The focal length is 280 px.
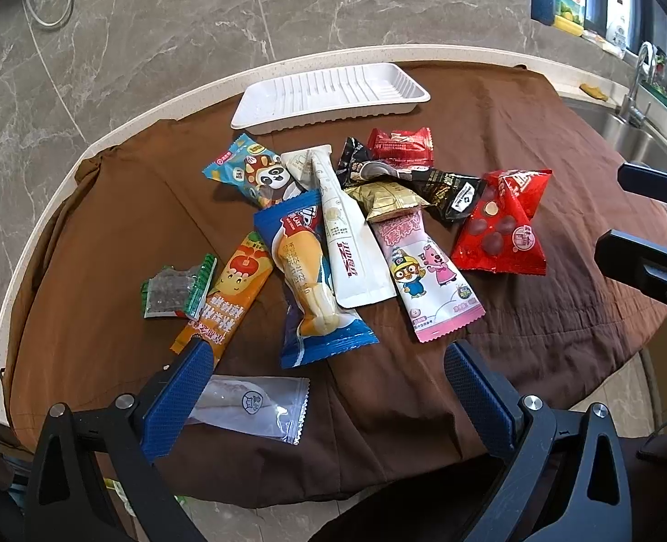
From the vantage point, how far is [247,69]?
40.1cm

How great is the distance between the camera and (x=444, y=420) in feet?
0.449

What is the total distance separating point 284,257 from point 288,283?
0.056ft

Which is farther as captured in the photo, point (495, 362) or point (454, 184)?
point (454, 184)

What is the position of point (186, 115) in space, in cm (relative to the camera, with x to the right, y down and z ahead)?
(-28.6, -30.1, 43.1)

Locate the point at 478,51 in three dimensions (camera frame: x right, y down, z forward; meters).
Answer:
(0.310, -0.460, 0.394)

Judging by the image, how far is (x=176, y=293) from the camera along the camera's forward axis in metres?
0.188

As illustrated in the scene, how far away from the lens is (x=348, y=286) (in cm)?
17.1

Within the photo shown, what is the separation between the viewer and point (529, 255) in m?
0.158

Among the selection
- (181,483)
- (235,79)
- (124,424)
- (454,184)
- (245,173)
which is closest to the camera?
(124,424)

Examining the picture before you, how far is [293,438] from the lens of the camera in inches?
5.36

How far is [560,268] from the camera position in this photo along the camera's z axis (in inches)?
7.13

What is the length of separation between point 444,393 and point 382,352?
0.152 ft

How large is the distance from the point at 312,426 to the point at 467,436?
0.093m

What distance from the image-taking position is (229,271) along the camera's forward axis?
0.684 feet

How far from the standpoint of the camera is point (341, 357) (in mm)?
169

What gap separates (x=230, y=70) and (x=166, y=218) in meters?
0.331

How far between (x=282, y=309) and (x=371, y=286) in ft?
0.210

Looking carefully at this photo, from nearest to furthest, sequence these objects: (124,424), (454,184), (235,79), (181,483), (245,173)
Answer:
(124,424) < (181,483) < (454,184) < (245,173) < (235,79)

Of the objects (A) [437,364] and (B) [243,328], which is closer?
(A) [437,364]

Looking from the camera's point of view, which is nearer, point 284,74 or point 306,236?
point 306,236

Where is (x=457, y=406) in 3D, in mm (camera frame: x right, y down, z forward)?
(72, 80, 139)

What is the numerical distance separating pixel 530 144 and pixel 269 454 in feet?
1.406
